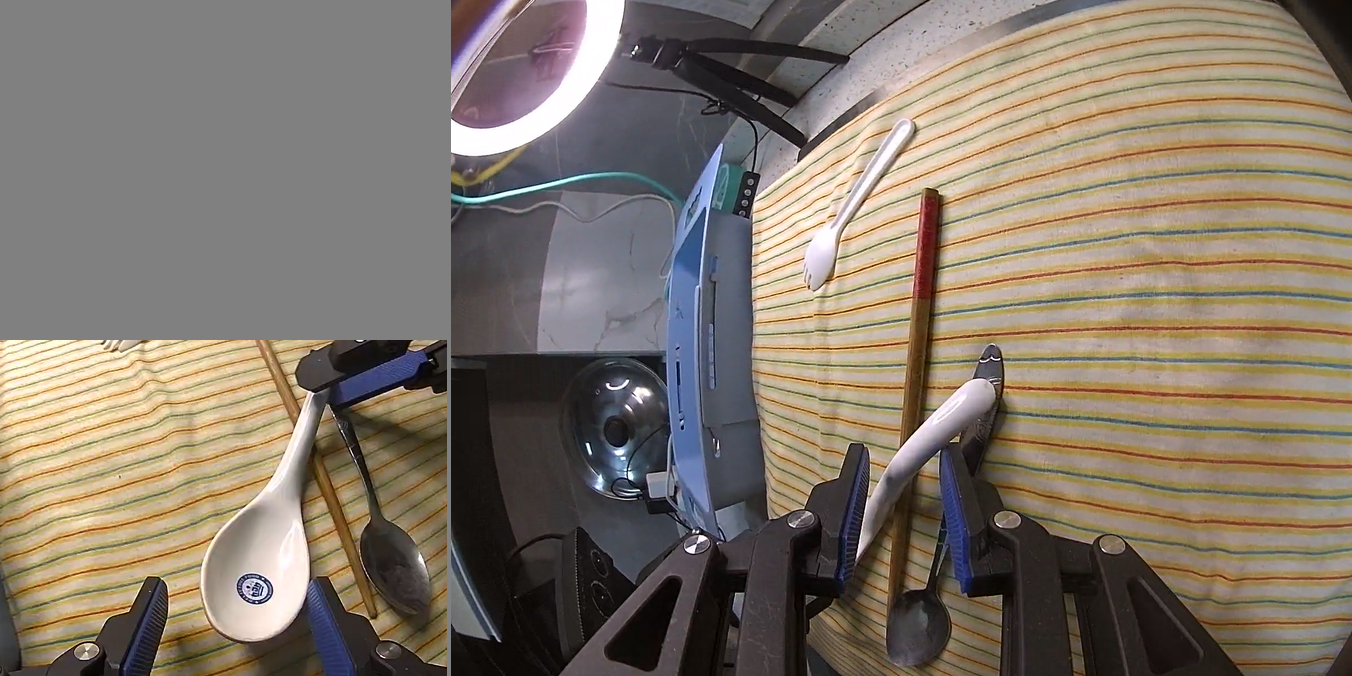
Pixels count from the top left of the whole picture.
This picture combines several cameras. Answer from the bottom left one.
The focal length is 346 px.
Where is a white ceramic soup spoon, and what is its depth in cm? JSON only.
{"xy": [264, 548], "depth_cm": 14.0}
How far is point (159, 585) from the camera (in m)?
0.109
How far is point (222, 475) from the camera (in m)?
0.163
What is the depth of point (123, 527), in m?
0.148
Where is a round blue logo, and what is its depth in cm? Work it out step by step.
Location: (254, 588)
Opposite edges: (236, 588), (273, 588)
Apparent size = 273 - 236 = 37 px
Actual size ~ 1.4 cm
Depth = focal length * actual size / apparent size = 346 * 1.4 / 37 = 13.1 cm
